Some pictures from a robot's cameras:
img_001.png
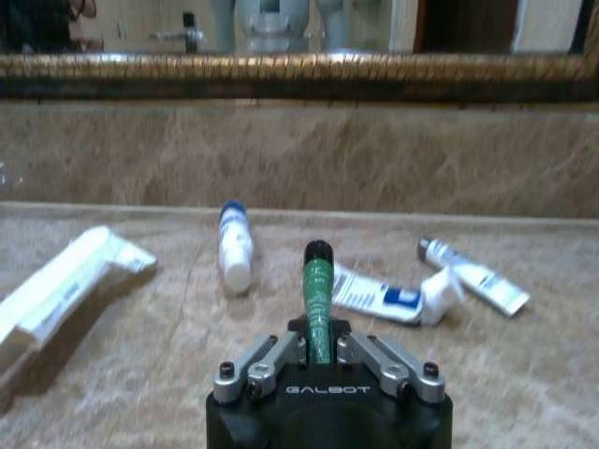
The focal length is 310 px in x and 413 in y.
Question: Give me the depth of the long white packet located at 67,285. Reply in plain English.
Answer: The depth of the long white packet located at 67,285 is 9.6 in.

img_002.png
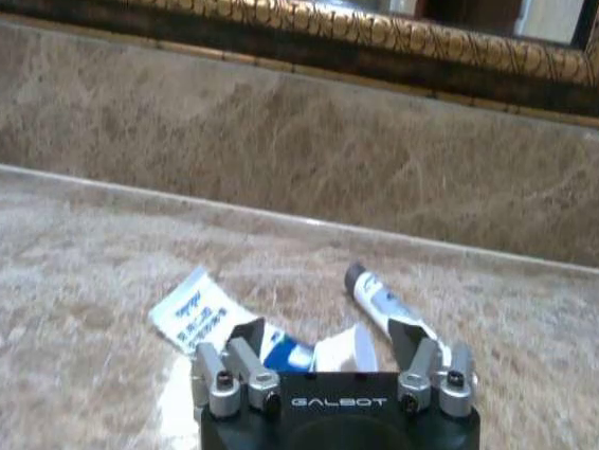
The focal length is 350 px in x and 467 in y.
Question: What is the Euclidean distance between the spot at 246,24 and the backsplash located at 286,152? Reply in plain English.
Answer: Between the spot at 246,24 and the backsplash located at 286,152, the distance is 4.2 in.

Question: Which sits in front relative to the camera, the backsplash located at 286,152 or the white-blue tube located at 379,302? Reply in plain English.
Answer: Of the backsplash located at 286,152 and the white-blue tube located at 379,302, nearest the camera position is the white-blue tube.

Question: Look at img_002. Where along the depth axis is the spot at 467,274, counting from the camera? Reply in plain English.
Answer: Judging by eye, the spot at 467,274 is 13.5 in from the camera.

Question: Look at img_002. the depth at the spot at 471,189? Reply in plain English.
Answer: From where the picture was taken, the spot at 471,189 is about 14.7 in away.

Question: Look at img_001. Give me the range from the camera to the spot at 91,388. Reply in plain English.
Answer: Measured from the camera, the spot at 91,388 is 8.7 in away.

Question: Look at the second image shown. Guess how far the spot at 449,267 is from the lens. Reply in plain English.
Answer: Measured from the camera, the spot at 449,267 is 13.8 in away.

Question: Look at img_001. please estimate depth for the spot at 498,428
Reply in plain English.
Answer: The z-distance from the camera to the spot at 498,428 is 7.7 in.

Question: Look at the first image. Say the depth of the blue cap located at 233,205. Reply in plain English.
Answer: From where the picture was taken, the blue cap located at 233,205 is about 15.6 in away.

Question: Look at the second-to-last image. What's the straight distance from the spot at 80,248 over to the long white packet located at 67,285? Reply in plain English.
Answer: Taking depth into account, the spot at 80,248 and the long white packet located at 67,285 are 2.1 in apart.

